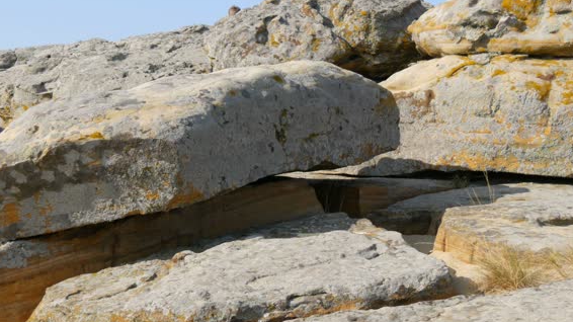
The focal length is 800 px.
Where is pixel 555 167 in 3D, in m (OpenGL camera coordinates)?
(2.25, -0.06, -6.81)

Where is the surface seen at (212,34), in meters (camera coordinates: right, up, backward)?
(-0.83, 1.40, -8.93)

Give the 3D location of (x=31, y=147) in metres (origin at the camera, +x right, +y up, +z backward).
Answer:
(-1.50, 0.08, -4.69)

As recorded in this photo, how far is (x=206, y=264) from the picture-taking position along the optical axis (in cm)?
450

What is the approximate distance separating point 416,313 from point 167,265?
172 centimetres

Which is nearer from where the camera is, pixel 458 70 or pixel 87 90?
pixel 458 70

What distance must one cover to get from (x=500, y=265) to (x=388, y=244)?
0.65 metres

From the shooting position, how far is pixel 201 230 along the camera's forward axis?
17.6 feet

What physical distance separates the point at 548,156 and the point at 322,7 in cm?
329

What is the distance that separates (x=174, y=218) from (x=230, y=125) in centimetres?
73

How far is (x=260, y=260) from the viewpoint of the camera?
178 inches

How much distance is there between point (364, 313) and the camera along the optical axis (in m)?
3.49

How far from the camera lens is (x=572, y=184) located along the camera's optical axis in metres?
6.93

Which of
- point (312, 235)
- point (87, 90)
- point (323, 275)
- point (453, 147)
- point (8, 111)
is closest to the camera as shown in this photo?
point (323, 275)

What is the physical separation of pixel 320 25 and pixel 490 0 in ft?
6.37

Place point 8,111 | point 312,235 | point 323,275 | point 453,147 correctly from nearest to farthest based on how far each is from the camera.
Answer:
1. point 323,275
2. point 312,235
3. point 453,147
4. point 8,111

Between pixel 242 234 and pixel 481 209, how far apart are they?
1.87 m

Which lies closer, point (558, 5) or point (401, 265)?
point (401, 265)

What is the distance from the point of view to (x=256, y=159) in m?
5.25

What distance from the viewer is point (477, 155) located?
703 centimetres

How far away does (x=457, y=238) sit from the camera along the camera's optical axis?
543cm

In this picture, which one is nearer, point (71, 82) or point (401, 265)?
point (401, 265)

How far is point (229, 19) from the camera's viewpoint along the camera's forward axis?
9.14m
